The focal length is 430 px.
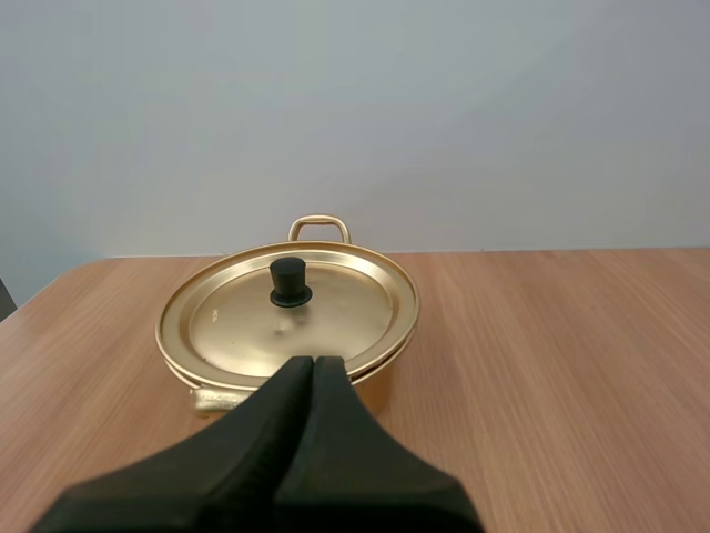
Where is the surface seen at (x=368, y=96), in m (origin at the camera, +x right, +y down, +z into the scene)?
(0.006, -0.166, 0.421)

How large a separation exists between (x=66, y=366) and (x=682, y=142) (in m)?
0.612

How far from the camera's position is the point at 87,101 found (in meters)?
0.426

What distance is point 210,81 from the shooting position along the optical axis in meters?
0.416

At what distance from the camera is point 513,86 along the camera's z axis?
16.32 inches

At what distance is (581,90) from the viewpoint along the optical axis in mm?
415

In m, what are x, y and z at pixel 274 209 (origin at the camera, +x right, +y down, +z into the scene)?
(-0.099, -0.063, 0.483)

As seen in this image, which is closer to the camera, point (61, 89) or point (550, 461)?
point (550, 461)

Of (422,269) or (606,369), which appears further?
(422,269)

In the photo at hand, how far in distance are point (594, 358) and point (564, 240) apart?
0.646ft

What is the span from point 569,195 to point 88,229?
0.548 m

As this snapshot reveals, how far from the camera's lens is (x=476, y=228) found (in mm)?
489

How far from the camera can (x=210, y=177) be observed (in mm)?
465

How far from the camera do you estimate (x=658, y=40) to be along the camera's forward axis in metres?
0.394

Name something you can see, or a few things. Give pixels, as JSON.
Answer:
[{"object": "black knob", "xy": [290, 281]}]

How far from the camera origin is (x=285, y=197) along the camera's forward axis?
0.475 meters

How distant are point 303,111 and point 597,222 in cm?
34.5

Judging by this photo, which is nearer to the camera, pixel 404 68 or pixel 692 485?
pixel 692 485
